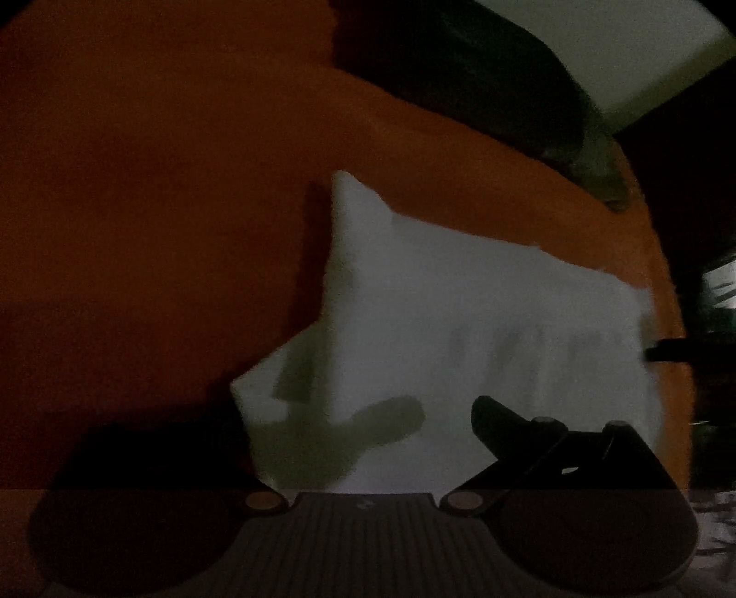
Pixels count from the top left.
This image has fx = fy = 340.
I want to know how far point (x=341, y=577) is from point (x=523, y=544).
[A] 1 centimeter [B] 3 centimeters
B

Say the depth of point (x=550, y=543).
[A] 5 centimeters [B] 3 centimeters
A

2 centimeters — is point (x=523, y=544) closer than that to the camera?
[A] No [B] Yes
A

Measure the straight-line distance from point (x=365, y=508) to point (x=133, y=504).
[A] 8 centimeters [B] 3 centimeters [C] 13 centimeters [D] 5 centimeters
D

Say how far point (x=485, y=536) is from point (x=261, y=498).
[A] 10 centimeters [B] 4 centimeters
B

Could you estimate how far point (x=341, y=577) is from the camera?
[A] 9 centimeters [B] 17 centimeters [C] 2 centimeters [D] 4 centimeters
D

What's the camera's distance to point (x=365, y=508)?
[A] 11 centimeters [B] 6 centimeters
B

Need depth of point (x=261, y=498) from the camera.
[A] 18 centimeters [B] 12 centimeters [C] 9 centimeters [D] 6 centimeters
D

